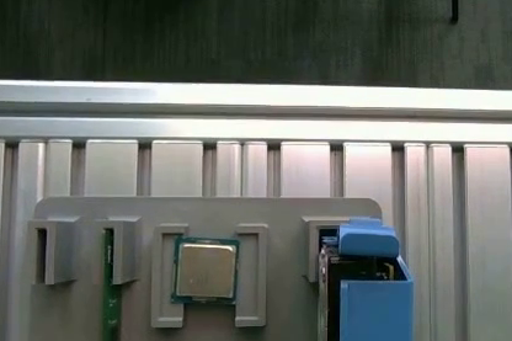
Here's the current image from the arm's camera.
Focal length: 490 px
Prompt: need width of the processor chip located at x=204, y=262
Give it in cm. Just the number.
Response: 3.4

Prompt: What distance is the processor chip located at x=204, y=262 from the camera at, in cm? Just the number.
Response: 27.7

